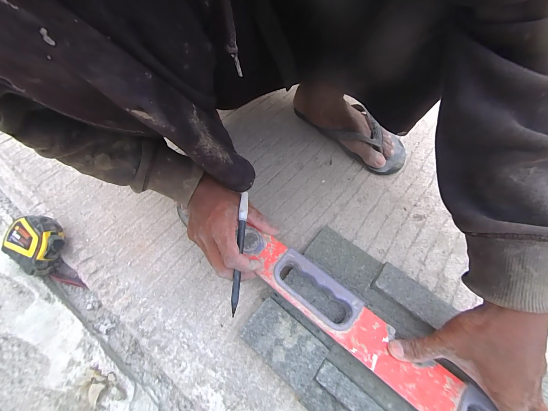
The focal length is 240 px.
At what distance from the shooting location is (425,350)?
0.252 meters

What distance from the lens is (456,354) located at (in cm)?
23.5

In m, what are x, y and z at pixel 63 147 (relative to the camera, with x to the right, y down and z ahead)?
(-0.218, -0.060, 0.253)

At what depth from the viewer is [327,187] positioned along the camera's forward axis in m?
0.441

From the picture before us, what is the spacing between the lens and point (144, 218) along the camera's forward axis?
1.330 feet

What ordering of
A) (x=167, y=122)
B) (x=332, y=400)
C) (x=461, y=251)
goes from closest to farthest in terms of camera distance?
1. (x=167, y=122)
2. (x=332, y=400)
3. (x=461, y=251)

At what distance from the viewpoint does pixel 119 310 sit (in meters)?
0.335

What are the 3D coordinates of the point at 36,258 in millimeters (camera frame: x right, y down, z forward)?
(-335, 74, 345)

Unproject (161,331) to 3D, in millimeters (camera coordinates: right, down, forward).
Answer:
(-149, 167, 324)

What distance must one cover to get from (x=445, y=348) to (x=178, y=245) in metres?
0.357

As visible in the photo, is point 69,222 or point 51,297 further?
point 69,222

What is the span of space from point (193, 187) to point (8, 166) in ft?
1.396

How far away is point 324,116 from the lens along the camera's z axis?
1.500ft

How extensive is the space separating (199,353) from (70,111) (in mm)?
295

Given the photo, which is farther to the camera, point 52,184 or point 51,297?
point 52,184

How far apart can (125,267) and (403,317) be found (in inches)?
15.63

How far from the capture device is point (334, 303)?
12.45 inches

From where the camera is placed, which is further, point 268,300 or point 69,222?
point 69,222

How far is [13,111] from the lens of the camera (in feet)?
0.679

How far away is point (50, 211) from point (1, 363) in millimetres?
218

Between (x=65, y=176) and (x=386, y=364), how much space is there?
0.581 m

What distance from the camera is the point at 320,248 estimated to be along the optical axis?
36.8cm

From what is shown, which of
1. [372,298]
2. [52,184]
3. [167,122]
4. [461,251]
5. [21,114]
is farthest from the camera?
[52,184]
